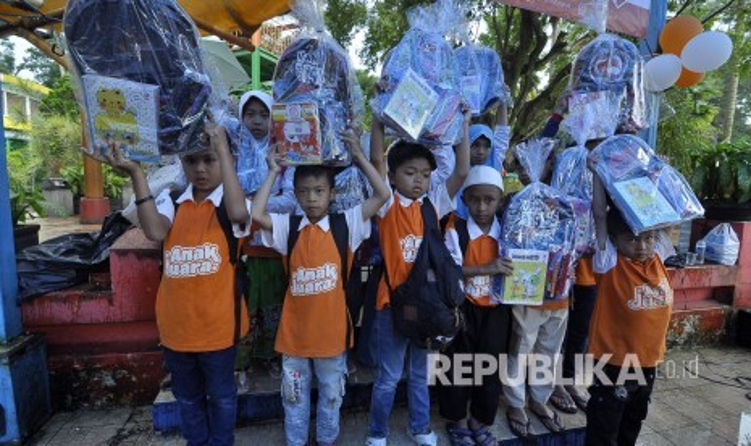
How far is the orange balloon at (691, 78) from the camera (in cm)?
395.5
